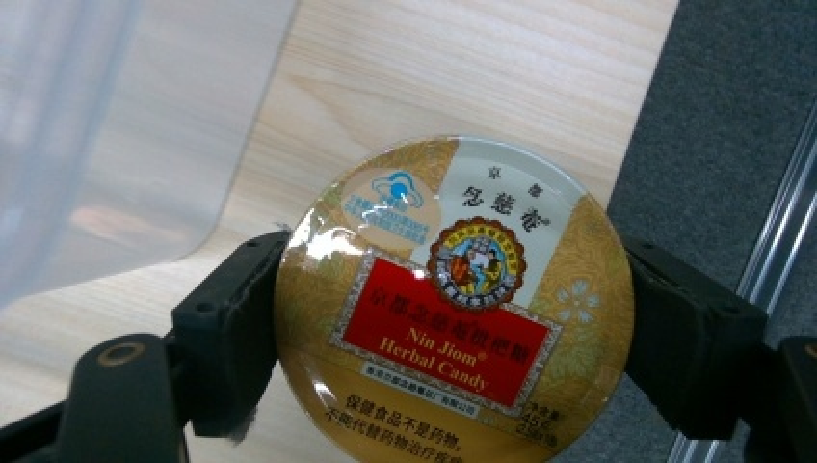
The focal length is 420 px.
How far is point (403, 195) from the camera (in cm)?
6.8
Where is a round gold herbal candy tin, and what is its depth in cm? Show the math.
Pixel: (455, 286)
Opposite edges: (276, 299), (631, 299)
Size in pixels = 631 - 276 = 355 px
True size ≈ 6.0 cm
Depth = focal length * true size / size in pixels = 420 * 6.0 / 355 = 7.1 cm
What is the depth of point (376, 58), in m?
0.18
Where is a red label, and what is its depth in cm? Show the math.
Pixel: (474, 350)
Opposite edges: (359, 296), (530, 369)
Size in pixels = sqrt((530 - 359)^2 + (369 - 296)^2) = 186 px
True size ≈ 3.1 cm
Depth = focal length * true size / size in pixels = 420 * 3.1 / 186 = 7.0 cm
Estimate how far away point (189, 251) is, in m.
0.18
